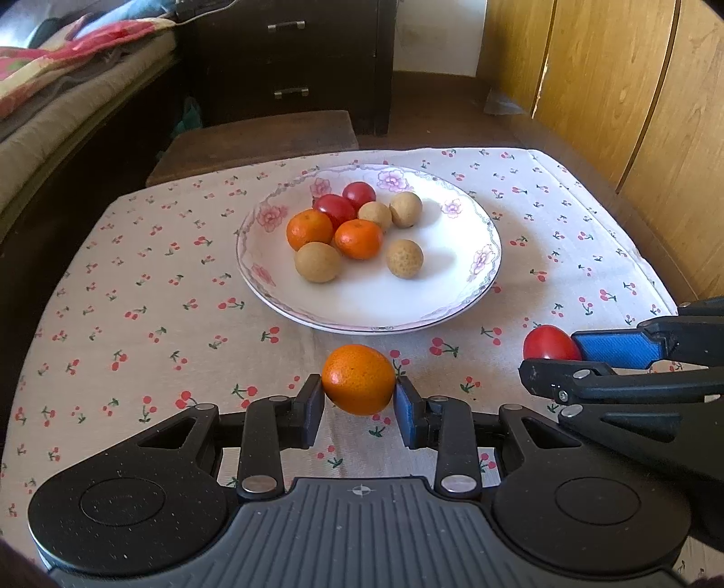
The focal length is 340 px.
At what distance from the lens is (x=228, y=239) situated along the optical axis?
0.911 feet

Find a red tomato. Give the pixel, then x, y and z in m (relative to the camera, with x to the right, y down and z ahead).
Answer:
(550, 343), at (0.094, 0.018, 0.148)

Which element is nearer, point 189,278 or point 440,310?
point 440,310

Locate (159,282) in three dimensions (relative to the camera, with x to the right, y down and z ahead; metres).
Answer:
(-0.164, -0.019, 0.241)

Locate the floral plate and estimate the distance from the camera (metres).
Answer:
(457, 290), 0.220 metres

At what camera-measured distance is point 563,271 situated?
0.25 meters

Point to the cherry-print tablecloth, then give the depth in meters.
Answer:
(136, 281), 0.242 meters

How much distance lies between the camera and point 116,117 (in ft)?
1.26

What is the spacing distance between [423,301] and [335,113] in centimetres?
37.8

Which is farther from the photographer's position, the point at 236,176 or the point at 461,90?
the point at 461,90

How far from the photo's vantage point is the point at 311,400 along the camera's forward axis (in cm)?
11.8

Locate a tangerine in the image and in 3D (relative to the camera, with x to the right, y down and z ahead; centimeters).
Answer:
[359,379], at (-0.1, 3.0, 13.8)

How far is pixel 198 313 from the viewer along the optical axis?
223 mm

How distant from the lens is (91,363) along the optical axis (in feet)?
0.61

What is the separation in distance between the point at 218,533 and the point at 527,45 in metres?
1.24

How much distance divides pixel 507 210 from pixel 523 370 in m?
0.21

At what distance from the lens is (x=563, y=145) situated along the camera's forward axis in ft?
2.50

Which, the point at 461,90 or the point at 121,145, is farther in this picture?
the point at 461,90

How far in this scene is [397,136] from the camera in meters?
0.93

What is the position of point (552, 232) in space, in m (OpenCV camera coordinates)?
(0.182, -0.070, 0.280)

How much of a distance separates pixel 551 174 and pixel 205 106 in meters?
0.86
